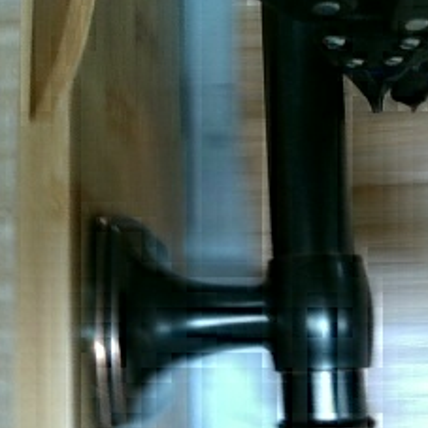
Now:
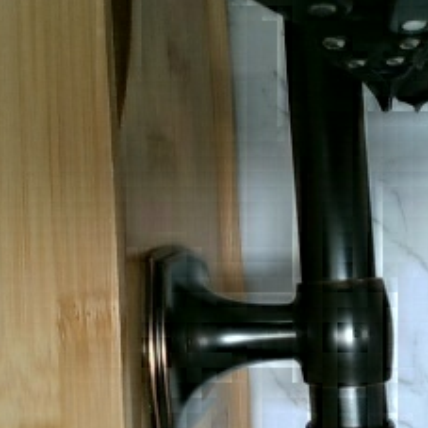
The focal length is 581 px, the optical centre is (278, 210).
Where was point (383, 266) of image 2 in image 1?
hidden
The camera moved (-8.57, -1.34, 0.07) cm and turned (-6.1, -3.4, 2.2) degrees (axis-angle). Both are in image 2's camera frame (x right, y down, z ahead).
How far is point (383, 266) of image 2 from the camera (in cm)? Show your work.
In image 1: hidden, so can't triangulate
Estimated depth ≈ 22.3 cm
